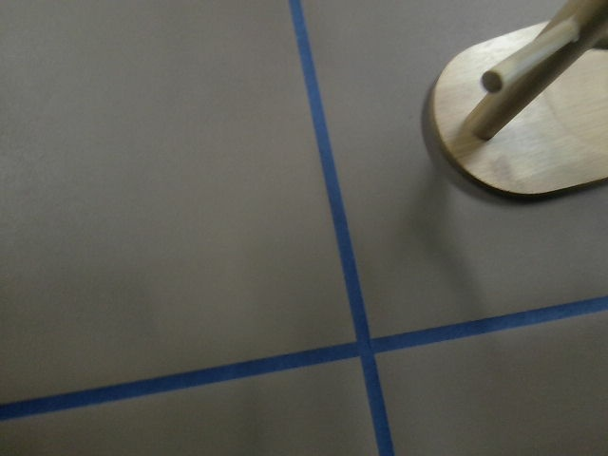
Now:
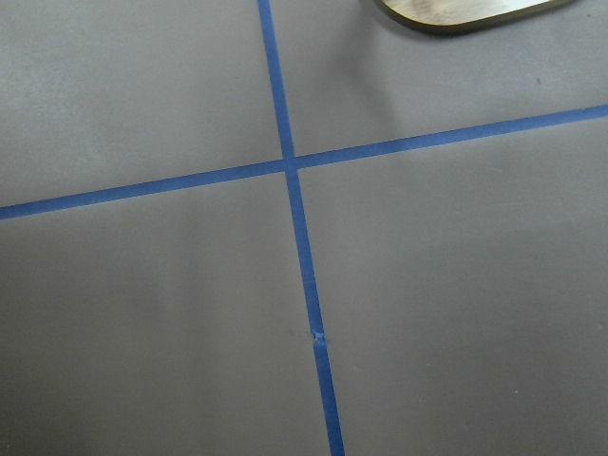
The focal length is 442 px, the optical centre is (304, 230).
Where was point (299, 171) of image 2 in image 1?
[376, 356]
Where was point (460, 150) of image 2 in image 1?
[551, 331]
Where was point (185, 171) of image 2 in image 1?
[243, 356]
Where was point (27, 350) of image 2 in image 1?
out of view
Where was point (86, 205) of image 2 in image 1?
[121, 401]
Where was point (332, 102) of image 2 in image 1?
[409, 273]
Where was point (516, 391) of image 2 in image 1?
out of view
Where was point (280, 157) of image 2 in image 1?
[354, 339]
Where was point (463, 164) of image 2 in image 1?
[555, 348]
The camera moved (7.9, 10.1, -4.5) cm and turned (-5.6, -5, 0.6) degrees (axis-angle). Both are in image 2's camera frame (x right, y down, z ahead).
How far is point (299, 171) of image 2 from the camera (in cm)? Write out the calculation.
In image 1: (376, 356)
Lens distortion: small
Corrected for the turn = (376, 356) rotated by (5.6, 5, -0.6) degrees = (415, 311)
Disparity in y = 311 - 171 = 140 px
Pixels from centre = 311 - 230 = 81 px
Depth = (focal length * move down - pixels from centre * move ahead) / disparity = (442 * 10.1 - 81 * (-4.5)) / 140 = (4464.2 - (-364.5)) / 140 = 4828.7 / 140 = 34.5 cm
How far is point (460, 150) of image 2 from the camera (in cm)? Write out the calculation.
In image 1: (551, 331)
Lens distortion: small
Corrected for the turn = (551, 331) rotated by (5.6, 5, -0.6) degrees = (600, 288)
Disparity in x = 600 - 460 = 140 px
Pixels from centre = 600 - 304 = 296 px
Depth = (focal length * move right - pixels from centre * move ahead) / disparity = (442 * 7.9 - 296 * (-4.5)) / 140 = (3491.8 - (-1332)) / 140 = 4823.8 / 140 = 34.5 cm
